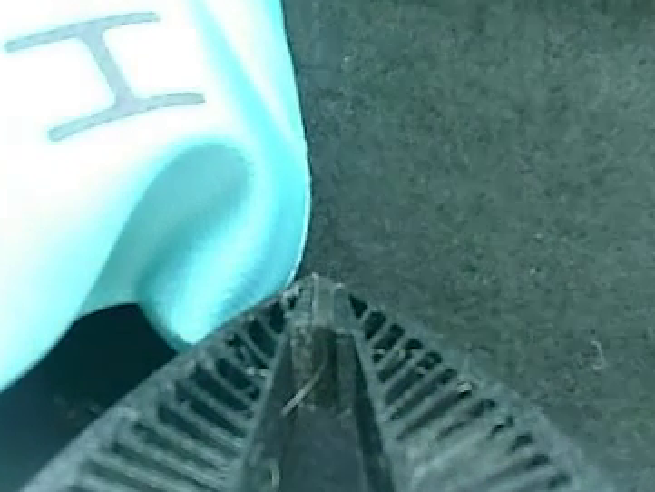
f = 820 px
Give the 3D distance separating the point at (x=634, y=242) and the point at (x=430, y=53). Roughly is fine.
About 5 cm

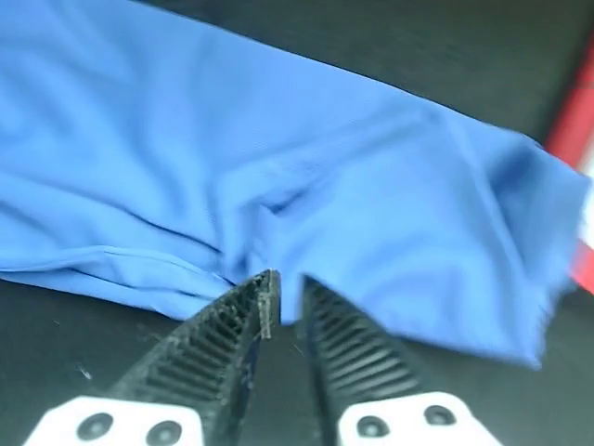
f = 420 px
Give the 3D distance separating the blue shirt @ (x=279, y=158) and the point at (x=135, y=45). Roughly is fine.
About 9 cm

